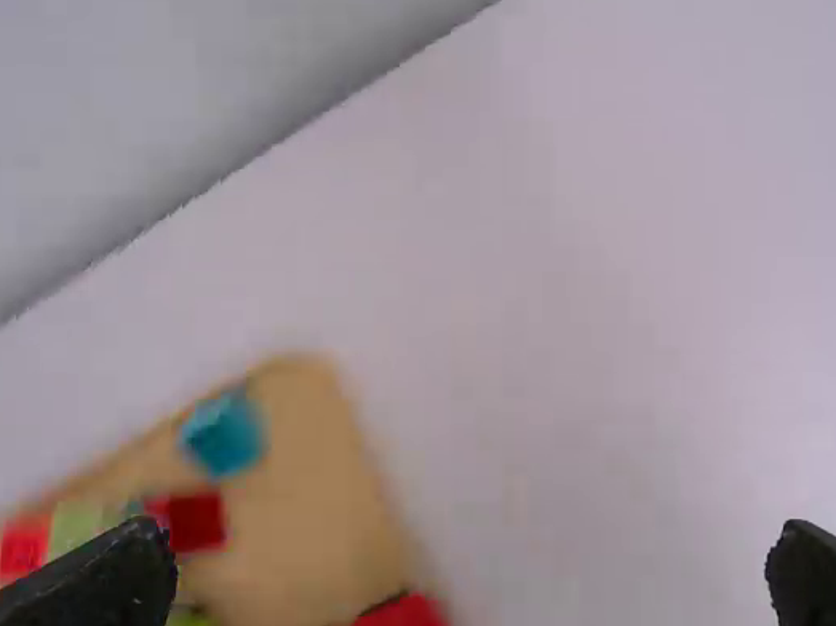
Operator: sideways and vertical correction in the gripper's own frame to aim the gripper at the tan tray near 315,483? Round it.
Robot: Left 8 cm, then down 14 cm
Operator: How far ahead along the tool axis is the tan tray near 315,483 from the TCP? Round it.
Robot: 19 cm
